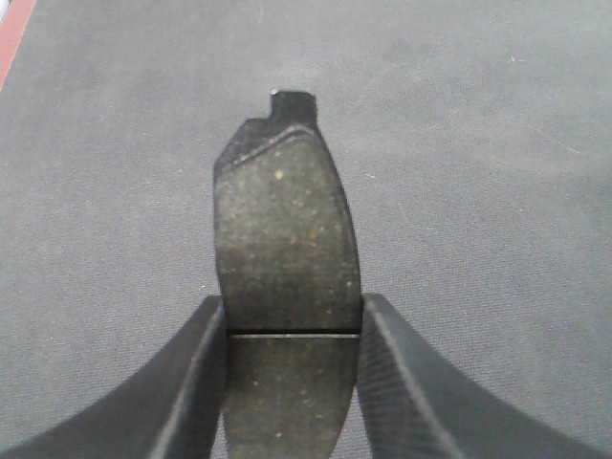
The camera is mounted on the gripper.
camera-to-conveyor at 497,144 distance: 49.6 cm
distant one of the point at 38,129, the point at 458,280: The point at 38,129
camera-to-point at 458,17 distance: 63.1 cm
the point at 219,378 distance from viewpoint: 10.6 cm
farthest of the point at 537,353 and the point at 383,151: The point at 383,151
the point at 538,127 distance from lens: 50.6 cm
